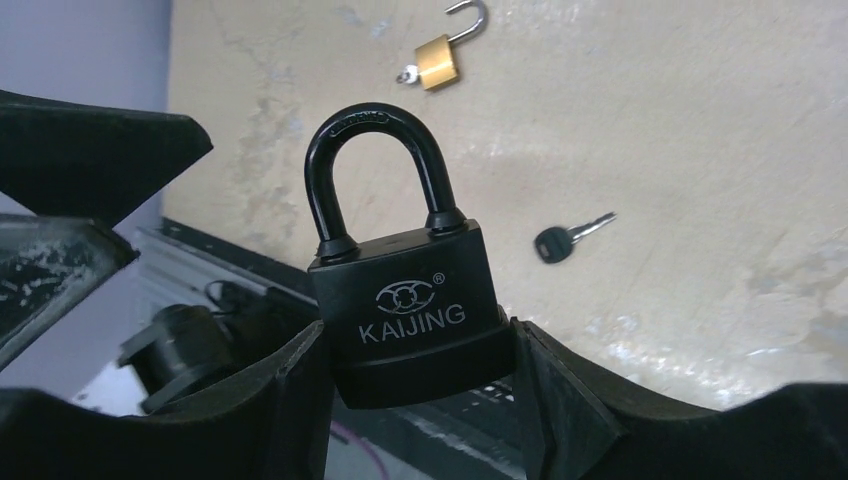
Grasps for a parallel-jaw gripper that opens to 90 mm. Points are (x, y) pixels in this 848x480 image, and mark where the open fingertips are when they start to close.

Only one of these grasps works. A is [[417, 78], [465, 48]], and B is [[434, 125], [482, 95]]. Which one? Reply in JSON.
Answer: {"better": "A", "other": "misses"}

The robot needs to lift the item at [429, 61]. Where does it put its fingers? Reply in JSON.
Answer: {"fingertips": [[415, 77], [467, 51]]}

